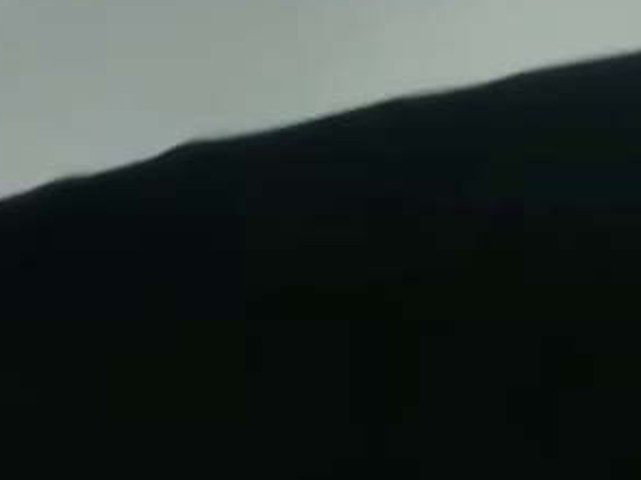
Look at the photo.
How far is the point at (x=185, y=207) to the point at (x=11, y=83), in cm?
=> 22 cm
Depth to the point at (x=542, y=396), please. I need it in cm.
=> 39 cm
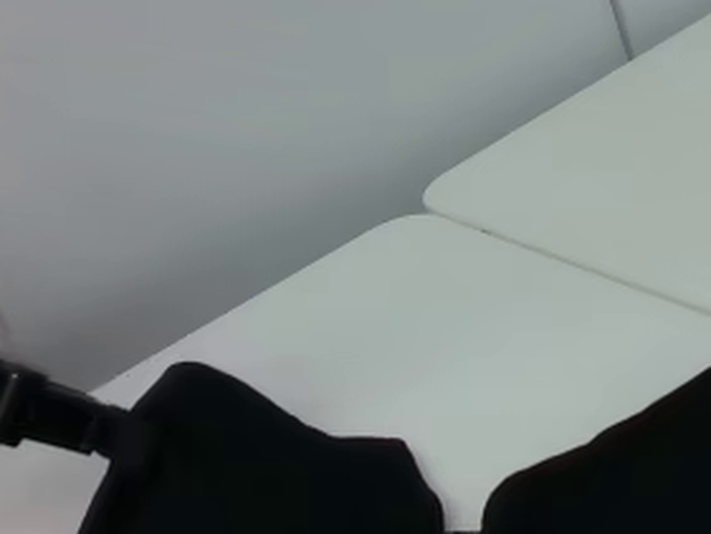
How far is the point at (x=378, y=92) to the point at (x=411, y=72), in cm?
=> 2 cm
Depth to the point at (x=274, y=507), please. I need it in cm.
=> 58 cm
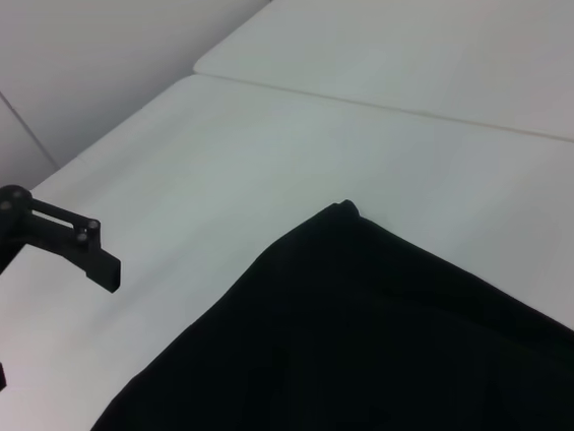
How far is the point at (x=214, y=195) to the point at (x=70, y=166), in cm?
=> 27 cm
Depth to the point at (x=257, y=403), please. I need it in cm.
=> 37 cm
